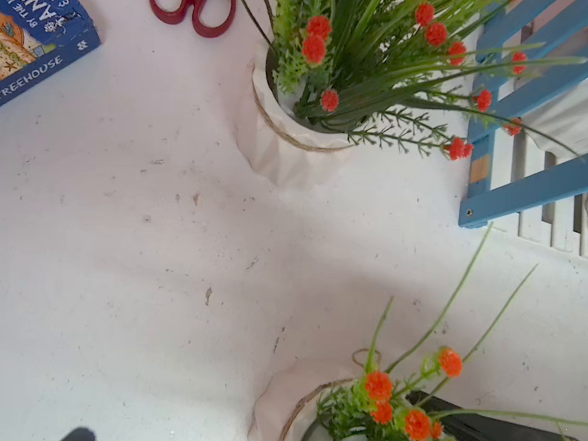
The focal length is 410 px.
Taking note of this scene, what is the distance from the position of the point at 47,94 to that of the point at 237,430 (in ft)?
0.80

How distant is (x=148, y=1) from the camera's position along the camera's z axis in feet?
1.01

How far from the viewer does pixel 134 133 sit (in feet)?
0.94

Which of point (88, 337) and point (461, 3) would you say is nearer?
point (461, 3)

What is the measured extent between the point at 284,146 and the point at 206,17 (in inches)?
5.53

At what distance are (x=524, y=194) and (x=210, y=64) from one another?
0.24 metres

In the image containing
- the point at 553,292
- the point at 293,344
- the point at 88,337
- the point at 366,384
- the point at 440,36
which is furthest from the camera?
the point at 553,292

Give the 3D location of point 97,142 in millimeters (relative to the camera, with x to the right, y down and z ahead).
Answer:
(-133, -50, 281)

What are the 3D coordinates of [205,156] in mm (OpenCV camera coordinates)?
(-63, -44, 298)

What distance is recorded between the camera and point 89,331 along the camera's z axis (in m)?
0.26

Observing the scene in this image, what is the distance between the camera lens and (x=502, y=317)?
0.34 metres

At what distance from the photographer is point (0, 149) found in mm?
265

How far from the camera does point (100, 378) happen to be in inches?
10.08

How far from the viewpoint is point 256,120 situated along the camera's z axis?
0.818ft

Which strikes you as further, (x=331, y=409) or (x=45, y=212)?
(x=45, y=212)

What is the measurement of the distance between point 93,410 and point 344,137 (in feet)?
0.71

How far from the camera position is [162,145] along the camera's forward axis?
292 millimetres

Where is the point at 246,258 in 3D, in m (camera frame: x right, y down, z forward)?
(-0.033, 0.025, 0.292)

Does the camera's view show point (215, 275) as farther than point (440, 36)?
Yes

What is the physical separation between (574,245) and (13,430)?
0.42m

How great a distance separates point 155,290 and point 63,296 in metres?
0.06

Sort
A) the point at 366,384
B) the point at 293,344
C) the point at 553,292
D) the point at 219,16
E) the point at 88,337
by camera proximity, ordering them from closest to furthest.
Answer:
the point at 366,384 < the point at 88,337 < the point at 293,344 < the point at 219,16 < the point at 553,292

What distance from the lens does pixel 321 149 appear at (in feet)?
0.81
